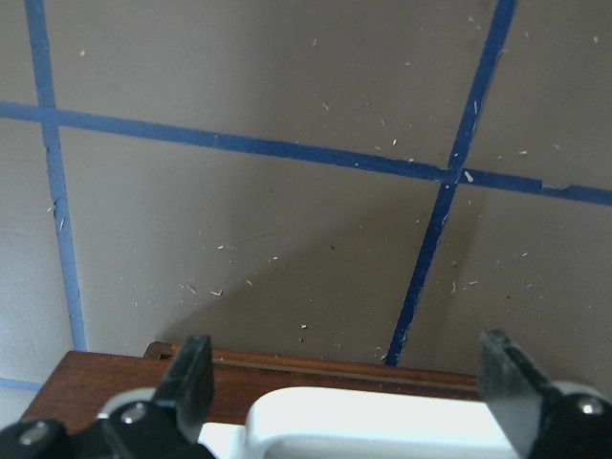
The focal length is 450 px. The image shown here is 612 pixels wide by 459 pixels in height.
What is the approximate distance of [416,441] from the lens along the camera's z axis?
0.188m

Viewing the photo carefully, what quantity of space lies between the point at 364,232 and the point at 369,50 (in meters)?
0.110

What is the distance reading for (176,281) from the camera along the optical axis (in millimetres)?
313

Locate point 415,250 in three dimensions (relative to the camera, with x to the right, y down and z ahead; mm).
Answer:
(67, 14, 294)

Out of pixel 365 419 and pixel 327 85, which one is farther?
pixel 327 85

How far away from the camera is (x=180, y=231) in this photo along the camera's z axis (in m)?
0.293

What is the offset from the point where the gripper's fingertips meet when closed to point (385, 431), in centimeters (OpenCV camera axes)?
(1.9, 4.7, 2.9)

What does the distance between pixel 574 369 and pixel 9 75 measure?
42.6cm

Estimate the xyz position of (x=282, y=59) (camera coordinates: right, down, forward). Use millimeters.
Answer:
(-17, -91, 241)

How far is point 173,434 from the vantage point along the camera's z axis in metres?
0.084

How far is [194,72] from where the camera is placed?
0.804 ft

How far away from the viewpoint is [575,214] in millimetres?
279

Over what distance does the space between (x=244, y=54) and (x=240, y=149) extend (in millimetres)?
53

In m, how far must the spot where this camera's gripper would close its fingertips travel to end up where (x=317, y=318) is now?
0.168

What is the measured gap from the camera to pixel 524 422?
111mm

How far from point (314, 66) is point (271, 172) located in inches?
2.63

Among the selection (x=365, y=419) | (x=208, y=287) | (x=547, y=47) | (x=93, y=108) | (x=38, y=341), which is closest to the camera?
(x=365, y=419)

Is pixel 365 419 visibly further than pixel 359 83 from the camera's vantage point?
No

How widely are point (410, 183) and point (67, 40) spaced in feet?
0.681

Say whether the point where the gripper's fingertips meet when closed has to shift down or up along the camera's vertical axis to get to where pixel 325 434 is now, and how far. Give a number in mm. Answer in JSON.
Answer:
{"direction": "down", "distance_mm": 48}

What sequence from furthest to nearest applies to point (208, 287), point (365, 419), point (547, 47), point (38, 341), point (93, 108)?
1. point (38, 341)
2. point (208, 287)
3. point (93, 108)
4. point (547, 47)
5. point (365, 419)

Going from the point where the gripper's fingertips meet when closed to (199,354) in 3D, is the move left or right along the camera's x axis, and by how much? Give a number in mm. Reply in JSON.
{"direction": "left", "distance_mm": 45}

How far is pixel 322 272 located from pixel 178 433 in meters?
0.222

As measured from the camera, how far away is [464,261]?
0.976 feet

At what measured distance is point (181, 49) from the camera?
240 mm

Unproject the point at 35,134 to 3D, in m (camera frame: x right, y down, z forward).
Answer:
(-0.165, -0.056, 0.265)
